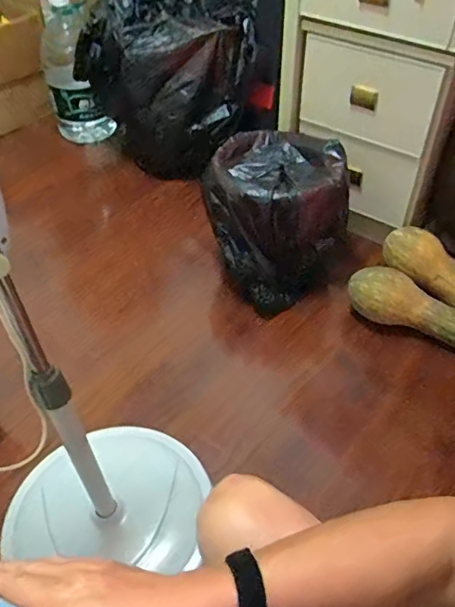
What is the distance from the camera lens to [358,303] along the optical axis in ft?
4.191

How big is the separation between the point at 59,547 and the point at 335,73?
1.208 m

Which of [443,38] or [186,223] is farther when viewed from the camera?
[186,223]

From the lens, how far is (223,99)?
1606 mm

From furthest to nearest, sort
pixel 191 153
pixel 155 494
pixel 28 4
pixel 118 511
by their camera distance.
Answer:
pixel 28 4 > pixel 191 153 > pixel 155 494 > pixel 118 511

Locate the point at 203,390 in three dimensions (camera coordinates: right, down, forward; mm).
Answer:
(-110, 408, 2377)

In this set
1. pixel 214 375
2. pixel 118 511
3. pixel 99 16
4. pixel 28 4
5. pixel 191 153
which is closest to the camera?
pixel 118 511

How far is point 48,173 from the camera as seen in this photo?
2001 mm

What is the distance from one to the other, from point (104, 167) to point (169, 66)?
56.4 centimetres

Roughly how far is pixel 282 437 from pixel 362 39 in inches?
66.52

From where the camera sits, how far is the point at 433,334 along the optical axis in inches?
48.87

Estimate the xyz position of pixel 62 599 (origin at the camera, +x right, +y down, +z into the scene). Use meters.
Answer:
(-0.114, 0.205, 0.349)

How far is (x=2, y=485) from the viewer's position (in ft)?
3.297

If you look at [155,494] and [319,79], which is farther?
[319,79]

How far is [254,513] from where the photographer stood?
0.486 meters

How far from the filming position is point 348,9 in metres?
1.185

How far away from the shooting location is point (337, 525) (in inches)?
15.05

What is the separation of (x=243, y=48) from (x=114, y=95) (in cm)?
42.5

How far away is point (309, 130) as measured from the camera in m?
1.428

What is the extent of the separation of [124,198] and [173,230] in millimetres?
219

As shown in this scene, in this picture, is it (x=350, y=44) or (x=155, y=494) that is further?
(x=350, y=44)

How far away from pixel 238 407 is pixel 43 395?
1791 mm

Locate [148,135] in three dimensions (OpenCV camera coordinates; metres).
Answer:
(-0.252, -0.533, 1.699)
